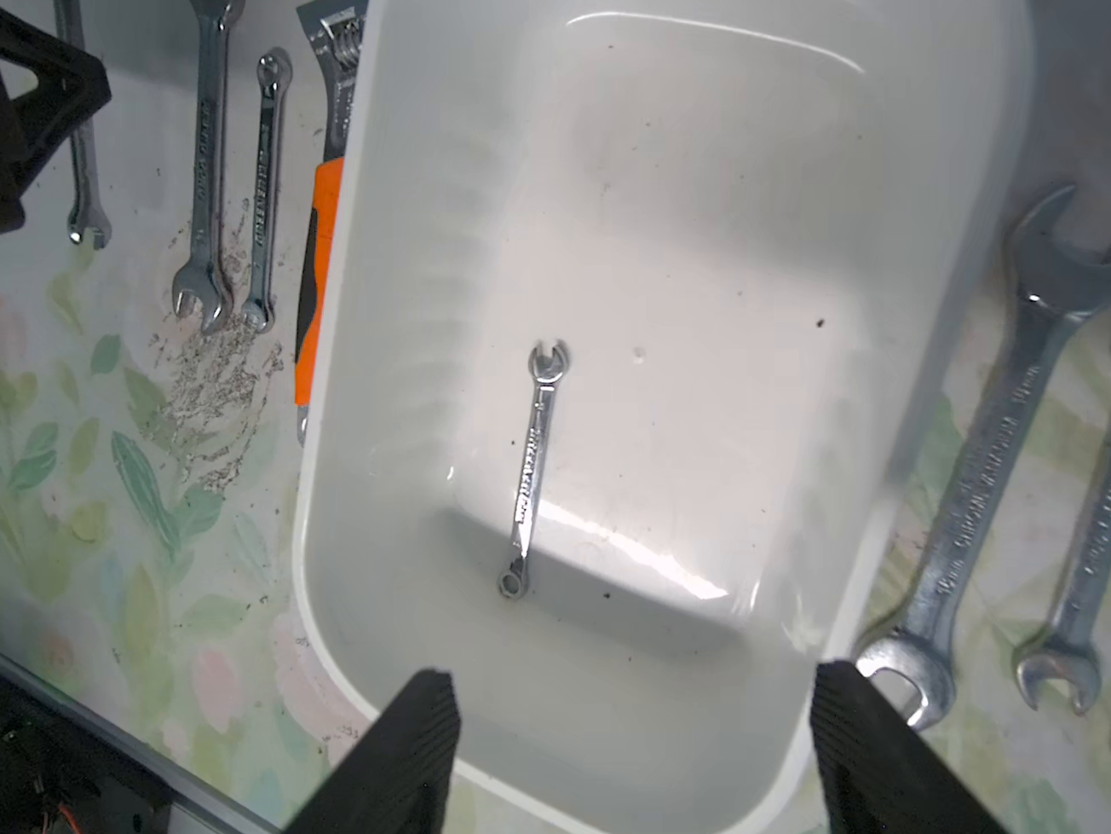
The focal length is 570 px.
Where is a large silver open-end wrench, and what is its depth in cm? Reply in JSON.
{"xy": [1062, 286], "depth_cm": 17.5}
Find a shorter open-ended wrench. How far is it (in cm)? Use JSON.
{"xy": [545, 365], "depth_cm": 22.2}
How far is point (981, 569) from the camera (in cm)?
19.3
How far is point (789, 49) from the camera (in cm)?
18.9
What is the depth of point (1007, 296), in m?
0.181
